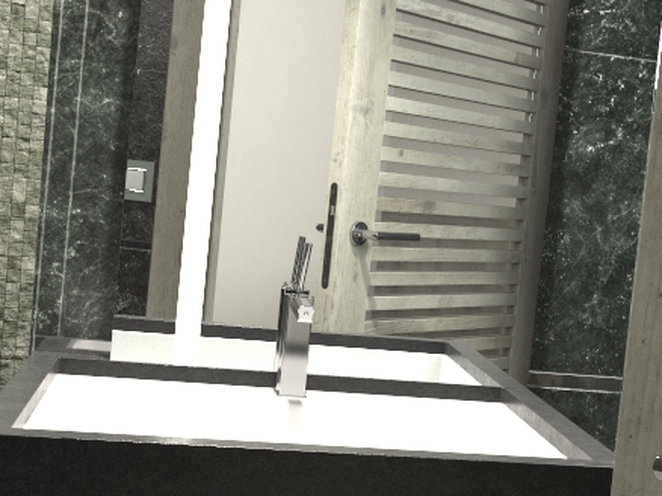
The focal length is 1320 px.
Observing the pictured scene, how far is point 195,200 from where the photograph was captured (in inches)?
84.0

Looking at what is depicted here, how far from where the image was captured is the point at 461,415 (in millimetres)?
2073

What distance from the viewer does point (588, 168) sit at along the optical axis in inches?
88.0

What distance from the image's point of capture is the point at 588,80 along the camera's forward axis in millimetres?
2224

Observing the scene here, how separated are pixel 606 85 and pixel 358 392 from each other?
670 millimetres

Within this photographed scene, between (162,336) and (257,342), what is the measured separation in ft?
0.48

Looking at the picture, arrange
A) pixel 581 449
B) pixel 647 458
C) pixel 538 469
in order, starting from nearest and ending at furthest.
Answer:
pixel 647 458
pixel 538 469
pixel 581 449

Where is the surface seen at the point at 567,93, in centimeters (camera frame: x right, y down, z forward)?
(40, -26, 222)

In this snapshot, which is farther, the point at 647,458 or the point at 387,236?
the point at 387,236

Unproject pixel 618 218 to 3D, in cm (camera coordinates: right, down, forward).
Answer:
(50, -5, 225)

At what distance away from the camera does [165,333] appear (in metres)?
2.14

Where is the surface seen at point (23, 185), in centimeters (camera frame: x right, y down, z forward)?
(-47, -10, 215)

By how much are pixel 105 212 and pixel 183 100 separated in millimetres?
220

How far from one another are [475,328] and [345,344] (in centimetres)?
22

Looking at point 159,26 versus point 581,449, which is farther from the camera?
point 159,26

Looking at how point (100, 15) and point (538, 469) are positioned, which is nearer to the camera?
point (538, 469)

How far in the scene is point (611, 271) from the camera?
2253 mm

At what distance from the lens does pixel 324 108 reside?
7.03ft

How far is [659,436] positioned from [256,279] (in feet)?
4.18

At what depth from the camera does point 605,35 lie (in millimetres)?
2221

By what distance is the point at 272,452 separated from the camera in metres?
1.59

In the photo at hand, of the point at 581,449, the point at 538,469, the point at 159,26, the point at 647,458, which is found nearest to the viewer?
the point at 647,458

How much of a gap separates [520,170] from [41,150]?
2.49 feet
